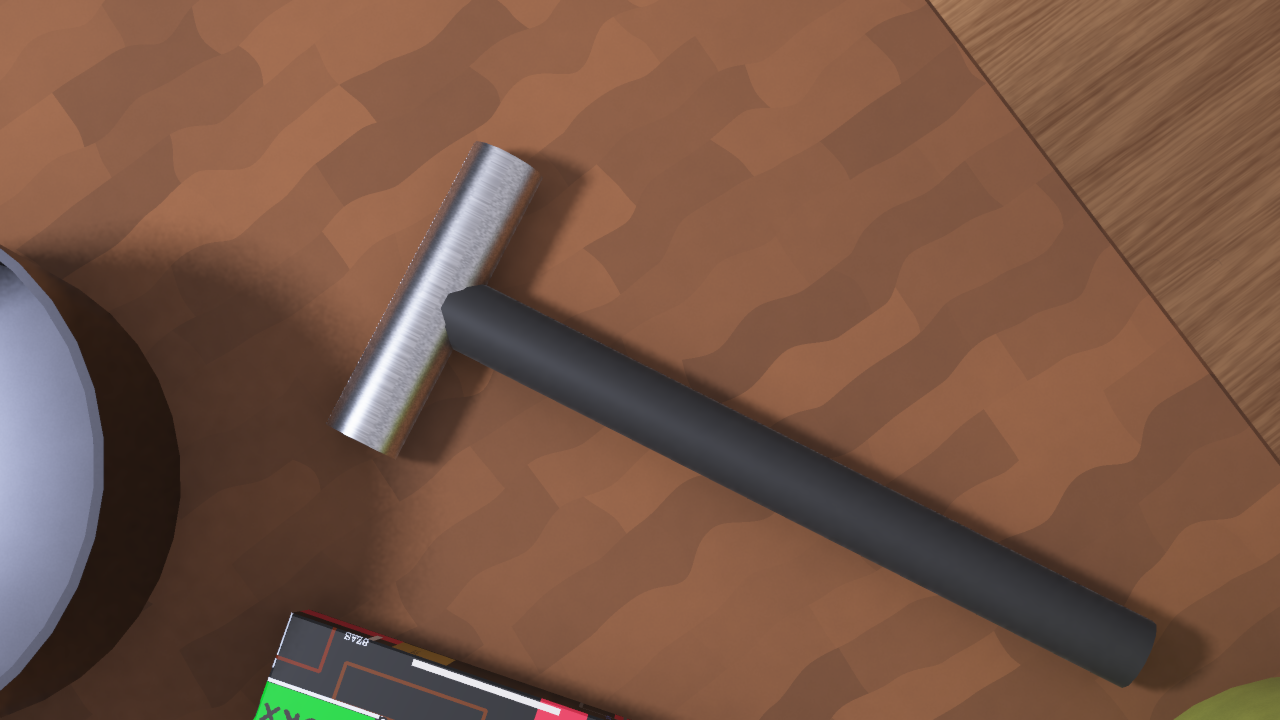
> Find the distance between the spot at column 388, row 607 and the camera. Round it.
Close to 0.59 m.
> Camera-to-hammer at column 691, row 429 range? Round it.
0.57 m or so.
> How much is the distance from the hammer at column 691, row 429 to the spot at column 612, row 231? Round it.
I get 0.08 m.
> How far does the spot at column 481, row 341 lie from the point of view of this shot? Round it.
The spot at column 481, row 341 sits about 0.58 m away.
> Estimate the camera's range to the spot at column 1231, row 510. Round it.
0.60 m from the camera.
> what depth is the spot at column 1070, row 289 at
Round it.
Close to 0.61 m.
